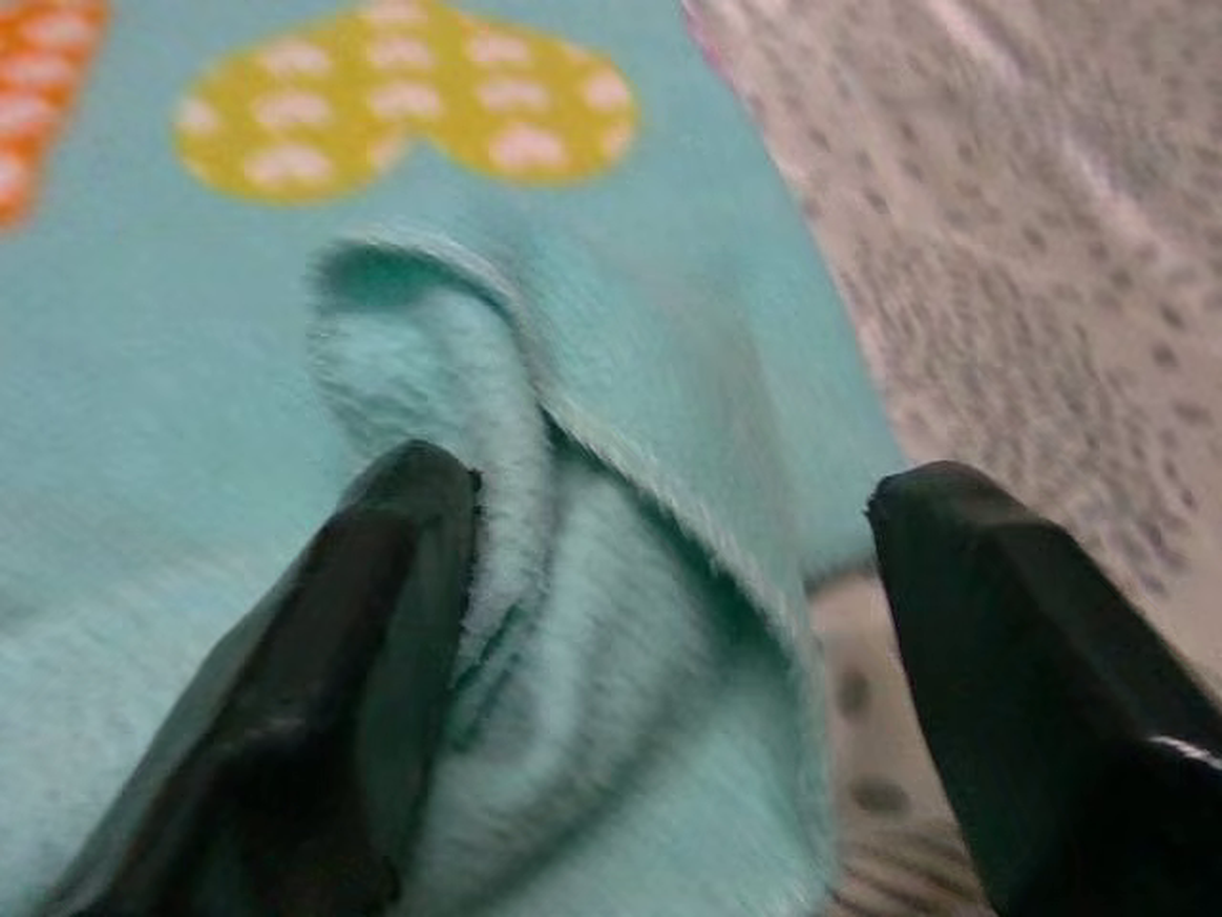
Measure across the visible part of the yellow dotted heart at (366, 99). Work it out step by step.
Actual size ≈ 12.2 cm
Opposite edges: (178, 115), (626, 78)
Size in the image = √((626 - 178)² + (115 - 78)²) = 450 px
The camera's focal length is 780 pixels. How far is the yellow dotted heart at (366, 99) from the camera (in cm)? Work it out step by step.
Depth = focal length × actual size / size in the image = 780 × 12.2 / 450 = 21.1 cm
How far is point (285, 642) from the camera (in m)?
0.062
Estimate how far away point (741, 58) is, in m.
0.254
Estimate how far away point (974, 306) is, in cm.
18.3
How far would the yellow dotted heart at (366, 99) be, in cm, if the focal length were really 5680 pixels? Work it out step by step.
Depth = focal length × actual size / size in the image = 5680 × 12.2 / 450 = 154.0 cm
